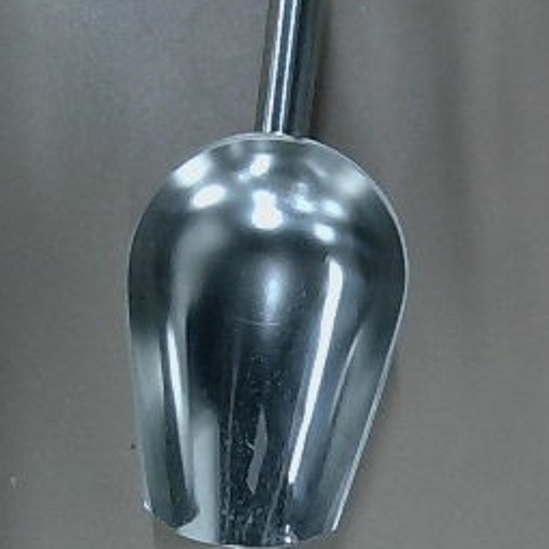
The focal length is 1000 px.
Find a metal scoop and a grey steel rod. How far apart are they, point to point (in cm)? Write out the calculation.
Metal scoop: pixel (265, 252), depth ~ 33.9 cm
Grey steel rod: pixel (285, 5), depth ~ 33.5 cm
Offset across the image ~ 8.3 cm
Depth offset = 33.9 - 33.5 = 0.4 cm
Total distance = sqrt(offset across the image**2 + depth offset**2) = sqrt(8.3**2 + 0.4**2) = 8.3 cm
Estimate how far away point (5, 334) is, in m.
0.371
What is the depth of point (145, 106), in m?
0.378
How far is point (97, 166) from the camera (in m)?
0.376
